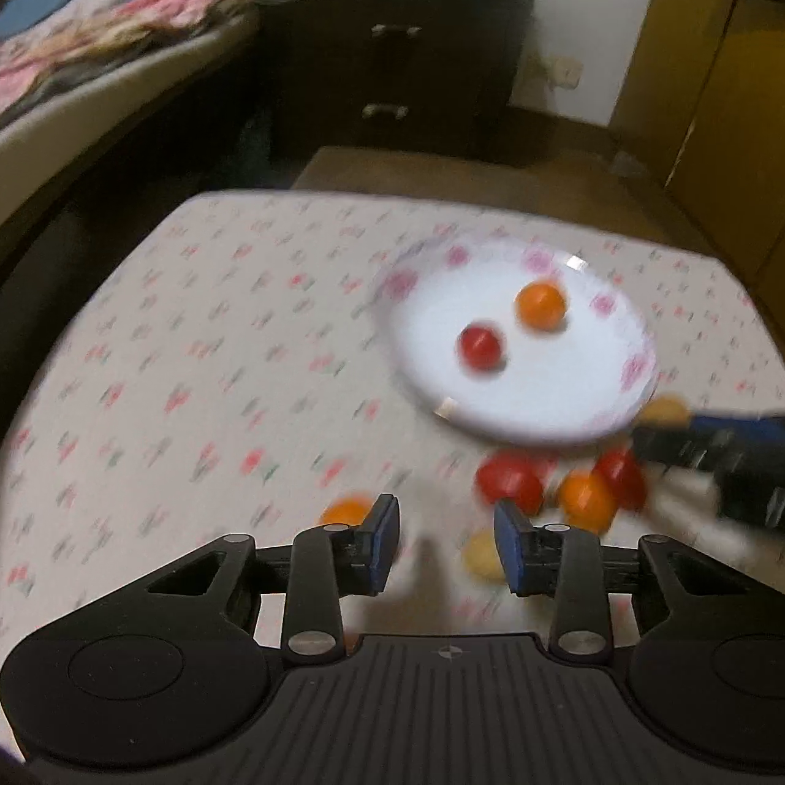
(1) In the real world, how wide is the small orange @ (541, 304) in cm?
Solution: ~3.5 cm.
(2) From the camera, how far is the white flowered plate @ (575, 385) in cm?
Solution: ~29.0 cm.
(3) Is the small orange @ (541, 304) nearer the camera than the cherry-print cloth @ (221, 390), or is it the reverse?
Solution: The cherry-print cloth.
